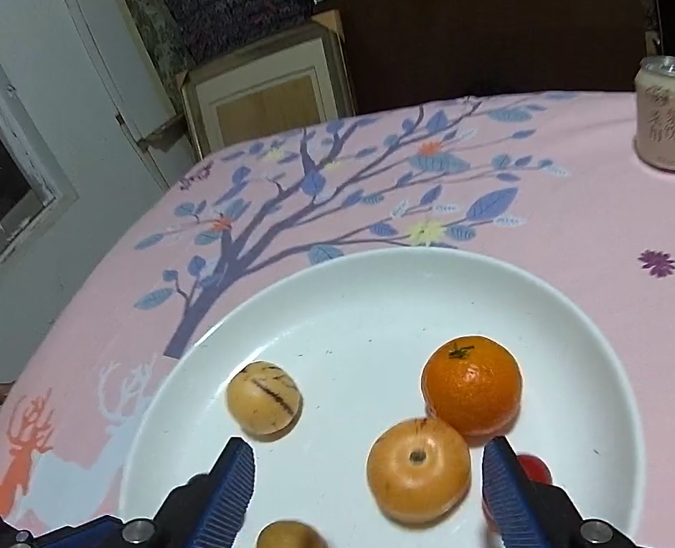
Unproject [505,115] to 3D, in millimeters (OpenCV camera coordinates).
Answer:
(178, -178, 437)

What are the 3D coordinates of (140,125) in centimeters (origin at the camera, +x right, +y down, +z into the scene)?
(-70.4, -54.7, 141.0)

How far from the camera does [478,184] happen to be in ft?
1.187

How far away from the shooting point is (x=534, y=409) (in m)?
0.188

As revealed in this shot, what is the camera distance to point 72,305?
1.542ft

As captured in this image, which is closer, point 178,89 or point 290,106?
point 290,106

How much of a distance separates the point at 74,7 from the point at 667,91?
160.3 cm

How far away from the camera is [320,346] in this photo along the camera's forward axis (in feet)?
0.883

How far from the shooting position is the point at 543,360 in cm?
19.7

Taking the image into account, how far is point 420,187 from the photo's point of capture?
0.389m

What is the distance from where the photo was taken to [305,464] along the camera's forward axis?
0.213m

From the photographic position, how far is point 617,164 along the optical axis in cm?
32.4

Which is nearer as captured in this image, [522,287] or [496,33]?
[522,287]

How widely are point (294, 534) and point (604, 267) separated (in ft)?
0.786

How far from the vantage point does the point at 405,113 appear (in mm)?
521

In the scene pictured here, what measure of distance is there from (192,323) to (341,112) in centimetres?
105.5

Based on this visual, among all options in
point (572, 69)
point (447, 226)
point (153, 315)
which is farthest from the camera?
point (572, 69)

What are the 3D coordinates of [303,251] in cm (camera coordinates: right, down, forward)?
(-2.9, -1.9, 37.0)

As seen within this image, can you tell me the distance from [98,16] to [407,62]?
1059mm

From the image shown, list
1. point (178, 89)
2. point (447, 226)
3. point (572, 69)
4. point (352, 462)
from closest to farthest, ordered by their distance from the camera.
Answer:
point (352, 462), point (447, 226), point (572, 69), point (178, 89)

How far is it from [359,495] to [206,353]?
133 mm

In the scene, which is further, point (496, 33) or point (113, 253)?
point (496, 33)

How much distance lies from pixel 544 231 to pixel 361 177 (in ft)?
0.674
